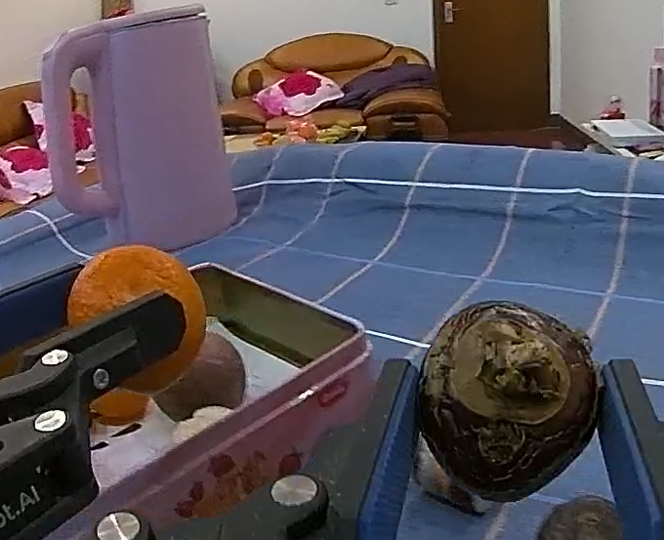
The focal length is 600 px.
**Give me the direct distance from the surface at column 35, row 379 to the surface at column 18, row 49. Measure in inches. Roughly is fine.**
156 inches

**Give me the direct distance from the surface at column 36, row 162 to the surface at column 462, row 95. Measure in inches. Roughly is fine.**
120 inches

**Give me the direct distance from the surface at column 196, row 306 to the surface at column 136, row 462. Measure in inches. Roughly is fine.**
5 inches

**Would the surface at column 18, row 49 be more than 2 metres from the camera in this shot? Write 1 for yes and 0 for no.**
1

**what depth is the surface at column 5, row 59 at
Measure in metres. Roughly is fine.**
3.15 metres

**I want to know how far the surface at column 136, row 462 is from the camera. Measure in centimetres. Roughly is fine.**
27 centimetres

